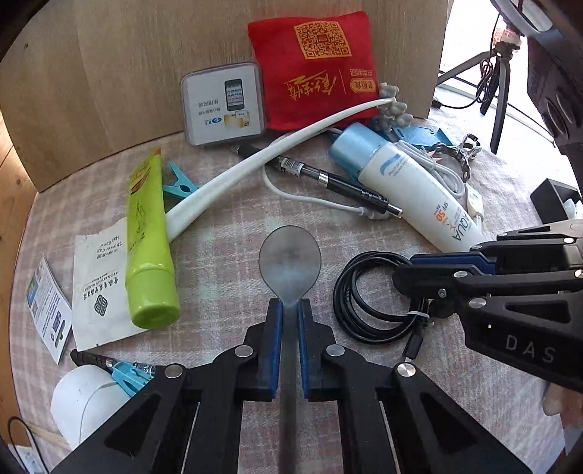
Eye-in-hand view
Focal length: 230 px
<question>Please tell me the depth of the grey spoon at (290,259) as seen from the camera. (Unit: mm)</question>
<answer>Around 135 millimeters.</answer>
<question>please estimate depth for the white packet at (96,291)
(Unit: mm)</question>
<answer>That's 112 millimeters.</answer>
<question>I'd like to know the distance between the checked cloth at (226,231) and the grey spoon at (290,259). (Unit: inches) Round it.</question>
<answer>About 2 inches, straight-line.</answer>
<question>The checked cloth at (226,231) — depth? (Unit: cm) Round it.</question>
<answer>The checked cloth at (226,231) sits about 15 centimeters away.</answer>
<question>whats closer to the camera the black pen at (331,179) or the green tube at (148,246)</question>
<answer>The nearer one is the green tube.</answer>
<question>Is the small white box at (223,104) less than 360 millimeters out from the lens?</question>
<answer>yes</answer>
